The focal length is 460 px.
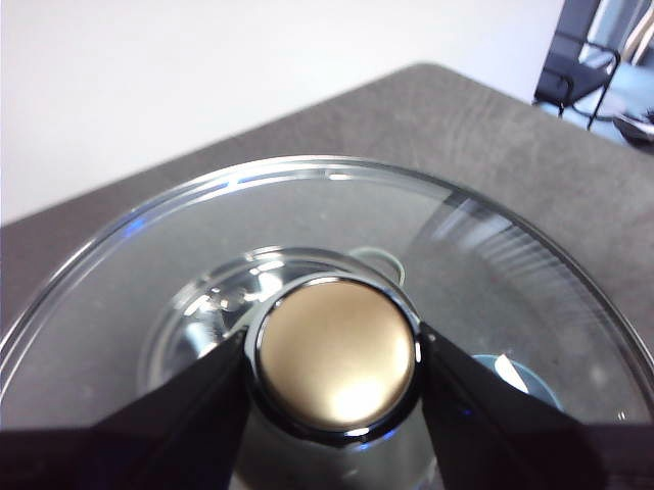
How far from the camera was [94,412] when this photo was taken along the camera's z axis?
0.166 metres

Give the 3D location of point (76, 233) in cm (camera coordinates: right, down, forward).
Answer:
(-37.2, -1.8, 67.2)

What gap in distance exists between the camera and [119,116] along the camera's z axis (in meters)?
0.708

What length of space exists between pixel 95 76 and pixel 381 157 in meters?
0.454

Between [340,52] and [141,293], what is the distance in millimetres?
851

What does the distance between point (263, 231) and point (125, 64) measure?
60.0 centimetres

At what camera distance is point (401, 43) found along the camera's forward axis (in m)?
1.021

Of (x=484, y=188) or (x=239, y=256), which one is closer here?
(x=239, y=256)

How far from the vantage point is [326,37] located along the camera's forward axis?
2.890 feet

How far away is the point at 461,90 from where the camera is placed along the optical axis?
0.991 meters

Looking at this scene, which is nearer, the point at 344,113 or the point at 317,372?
the point at 317,372

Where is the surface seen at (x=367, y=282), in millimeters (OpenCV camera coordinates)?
(8, 9, 113)

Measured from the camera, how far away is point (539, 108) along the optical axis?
93.6 centimetres

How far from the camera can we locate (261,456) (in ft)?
0.378

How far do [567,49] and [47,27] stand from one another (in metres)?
1.955

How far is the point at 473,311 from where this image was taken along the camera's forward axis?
0.553 meters

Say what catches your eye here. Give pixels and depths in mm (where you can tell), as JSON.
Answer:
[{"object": "dark chair", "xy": [577, 71], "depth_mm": 1795}, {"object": "glass lid", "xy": [185, 265]}]

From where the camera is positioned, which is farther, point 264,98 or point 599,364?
point 264,98
